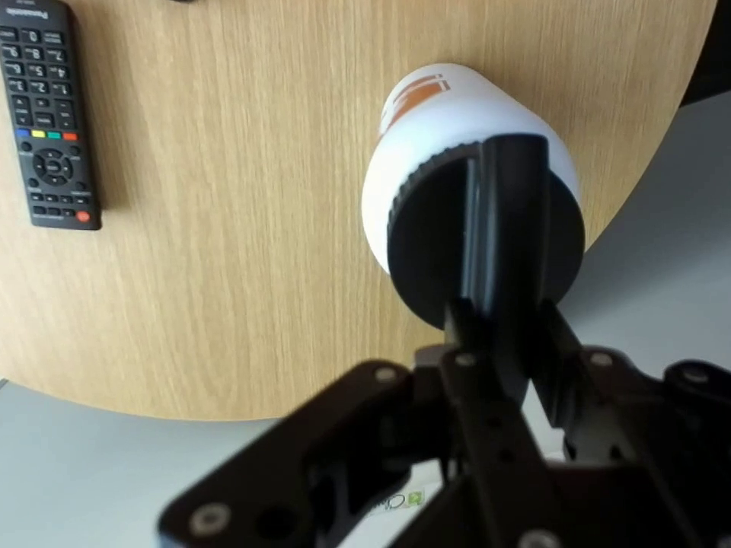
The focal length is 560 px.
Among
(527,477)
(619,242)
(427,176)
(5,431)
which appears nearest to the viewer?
(527,477)

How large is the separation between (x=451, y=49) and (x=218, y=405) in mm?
354

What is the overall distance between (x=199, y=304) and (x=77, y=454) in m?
0.327

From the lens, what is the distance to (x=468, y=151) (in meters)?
0.181

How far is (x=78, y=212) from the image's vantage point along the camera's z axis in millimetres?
415

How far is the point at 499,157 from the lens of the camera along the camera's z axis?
14.6cm

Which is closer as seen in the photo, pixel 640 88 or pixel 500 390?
pixel 500 390

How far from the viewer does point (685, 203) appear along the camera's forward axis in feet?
2.229

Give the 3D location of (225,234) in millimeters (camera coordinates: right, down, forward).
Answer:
(-108, -31, 440)

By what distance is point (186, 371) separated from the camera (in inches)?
19.41

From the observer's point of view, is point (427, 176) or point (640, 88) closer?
point (427, 176)

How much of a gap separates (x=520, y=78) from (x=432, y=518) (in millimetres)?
358

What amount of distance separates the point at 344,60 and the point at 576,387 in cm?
32.2

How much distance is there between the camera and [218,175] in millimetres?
422

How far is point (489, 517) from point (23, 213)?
0.472 metres

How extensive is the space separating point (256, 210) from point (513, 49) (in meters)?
0.218

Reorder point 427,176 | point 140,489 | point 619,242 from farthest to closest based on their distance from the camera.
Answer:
point 619,242, point 140,489, point 427,176

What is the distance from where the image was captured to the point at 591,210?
41.8cm

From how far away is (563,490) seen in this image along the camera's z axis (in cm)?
8.6

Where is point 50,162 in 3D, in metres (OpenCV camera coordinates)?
(-0.218, -0.078, 0.402)

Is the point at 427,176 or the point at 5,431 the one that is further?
the point at 5,431

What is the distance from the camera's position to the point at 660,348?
18.15 inches

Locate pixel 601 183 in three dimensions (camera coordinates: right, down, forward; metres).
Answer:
(0.176, -0.068, 0.409)
